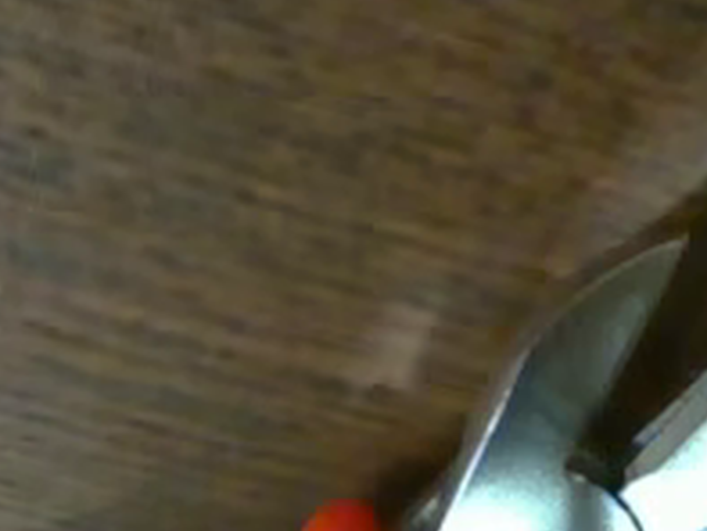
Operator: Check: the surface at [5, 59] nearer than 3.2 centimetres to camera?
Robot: no
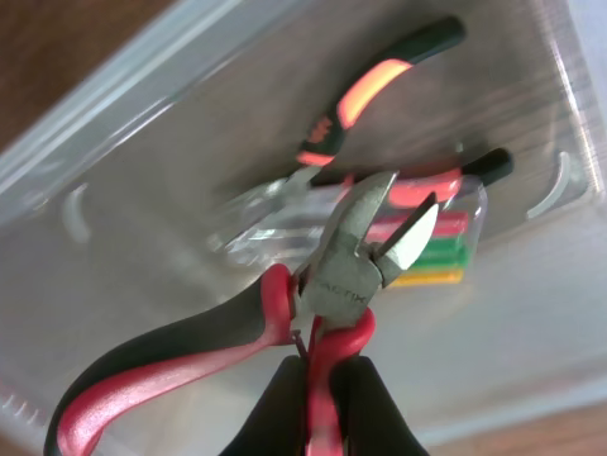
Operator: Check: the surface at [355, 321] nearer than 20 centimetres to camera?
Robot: yes
